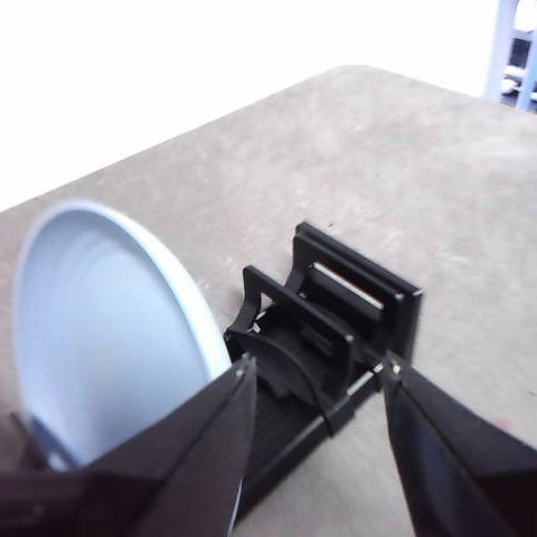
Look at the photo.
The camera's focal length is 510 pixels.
How far sideways must you move the gripper to be aligned with the blue plate at (100, 337)?
A. left by 11.9 cm B. right by 11.9 cm
Answer:
A. left by 11.9 cm
Is the robot's tool lined up with the rack at (345, 303), allowing 4 cm of error?
A. Yes B. No
Answer:
B. No
How far forward is the blue plate at (100, 337), measured from the fingertips along where the gripper points?
A. 13.1 cm B. 20.7 cm
Answer:
A. 13.1 cm
What's the remaining forward stroke to the rack at (345, 303)?
A. 23.5 cm B. 6.7 cm C. 12.6 cm
Answer:
A. 23.5 cm
